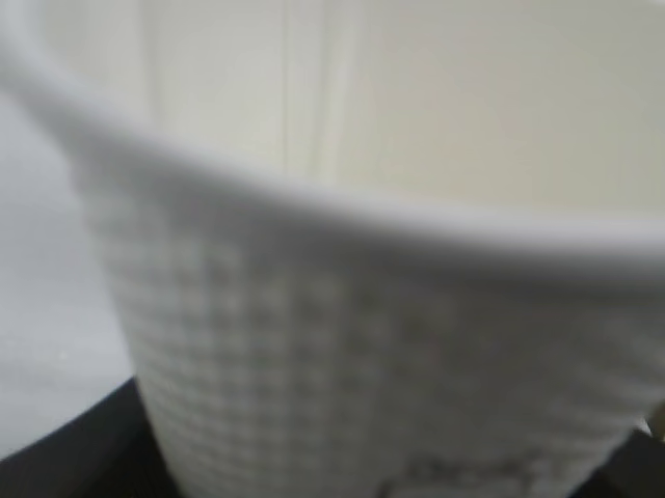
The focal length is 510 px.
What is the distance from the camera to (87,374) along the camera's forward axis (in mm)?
217

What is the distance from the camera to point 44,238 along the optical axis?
28.2cm

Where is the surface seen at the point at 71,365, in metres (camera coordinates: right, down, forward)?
(-0.110, 0.057, 0.218)

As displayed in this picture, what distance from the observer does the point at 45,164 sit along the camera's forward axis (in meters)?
0.345

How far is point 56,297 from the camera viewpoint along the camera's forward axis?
0.247 meters

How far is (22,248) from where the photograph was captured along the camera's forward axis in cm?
27.2

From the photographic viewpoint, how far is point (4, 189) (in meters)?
0.311

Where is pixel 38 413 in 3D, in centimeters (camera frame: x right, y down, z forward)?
(-11.2, 7.0, 19.8)

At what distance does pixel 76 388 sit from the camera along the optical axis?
209mm

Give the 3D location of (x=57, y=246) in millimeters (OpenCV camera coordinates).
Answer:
(-149, 8, 279)

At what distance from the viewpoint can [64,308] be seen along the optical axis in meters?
0.243

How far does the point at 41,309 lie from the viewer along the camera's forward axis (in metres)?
0.239
